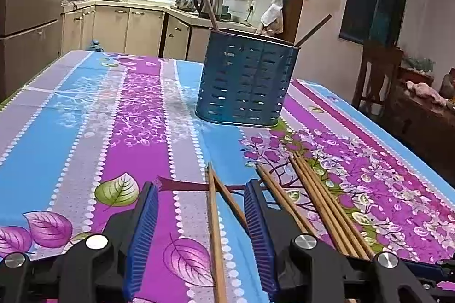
Turning the photo upside down by spinning it 180 degrees, on which side would the tall fridge located at [5, 8] appear, right or left? Answer: Right
Between the tall fridge located at [5, 8] and the image centre, which has the larger pixel x-coordinate, the centre or the object? Answer: The centre
